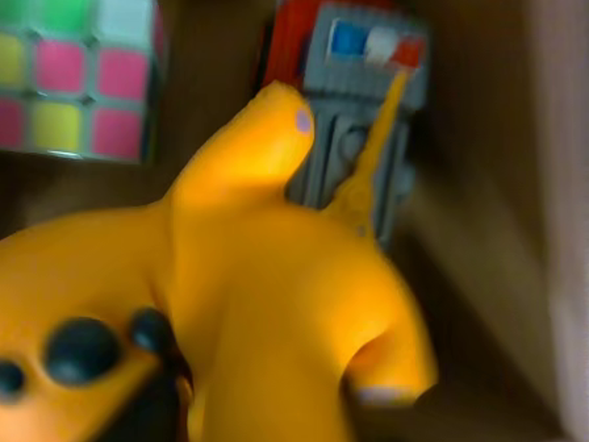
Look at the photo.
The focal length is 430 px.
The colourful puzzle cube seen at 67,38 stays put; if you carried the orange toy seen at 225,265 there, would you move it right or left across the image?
left
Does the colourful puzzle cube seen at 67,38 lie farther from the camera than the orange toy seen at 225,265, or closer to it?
farther
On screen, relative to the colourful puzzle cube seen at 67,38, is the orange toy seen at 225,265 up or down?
down
